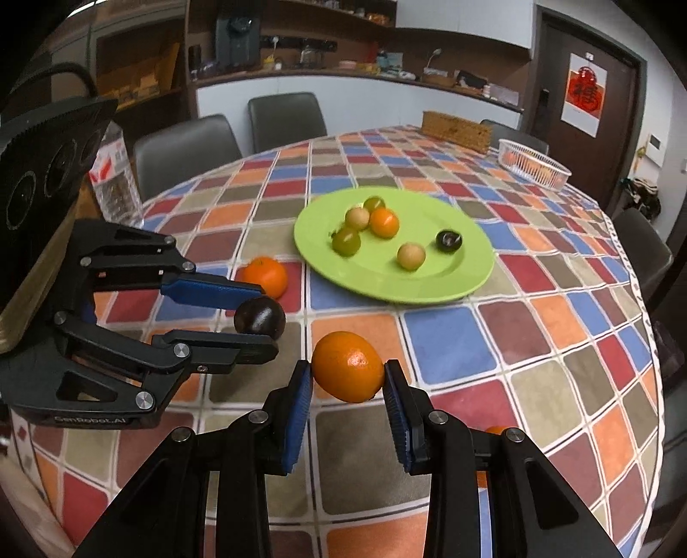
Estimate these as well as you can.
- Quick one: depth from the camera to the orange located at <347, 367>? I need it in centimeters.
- I'd say 10.7 centimeters.
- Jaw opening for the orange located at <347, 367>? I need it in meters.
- I'd say 0.034 meters.
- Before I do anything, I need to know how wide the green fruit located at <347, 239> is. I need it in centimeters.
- Something like 2.8 centimeters.
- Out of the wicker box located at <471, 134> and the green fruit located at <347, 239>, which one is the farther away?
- The wicker box, it's more distant.
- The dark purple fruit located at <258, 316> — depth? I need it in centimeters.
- It's roughly 12.8 centimeters from the lens.
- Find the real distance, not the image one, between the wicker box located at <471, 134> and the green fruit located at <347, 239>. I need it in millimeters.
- Close to 808 millimeters.
